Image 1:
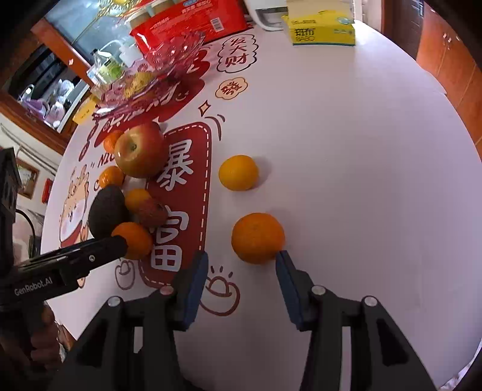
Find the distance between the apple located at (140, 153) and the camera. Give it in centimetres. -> 17.4 cm
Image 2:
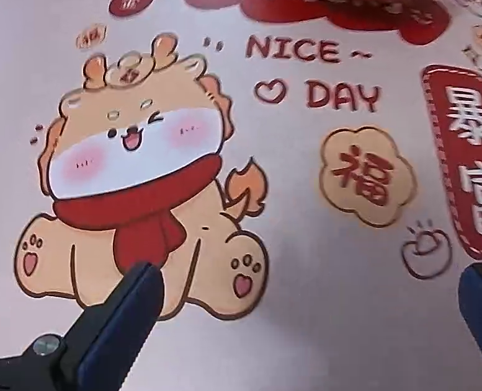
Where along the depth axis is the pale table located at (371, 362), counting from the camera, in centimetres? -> 23.5 cm
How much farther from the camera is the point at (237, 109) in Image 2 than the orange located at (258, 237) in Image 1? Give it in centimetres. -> 19.7 cm
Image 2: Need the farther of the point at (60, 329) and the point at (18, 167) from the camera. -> the point at (18, 167)
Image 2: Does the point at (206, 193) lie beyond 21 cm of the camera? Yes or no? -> yes
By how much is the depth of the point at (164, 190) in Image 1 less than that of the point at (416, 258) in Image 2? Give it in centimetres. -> 6.0 cm
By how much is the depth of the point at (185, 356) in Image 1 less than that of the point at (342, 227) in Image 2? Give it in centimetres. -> 13.9 cm
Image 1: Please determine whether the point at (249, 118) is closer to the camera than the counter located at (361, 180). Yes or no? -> no
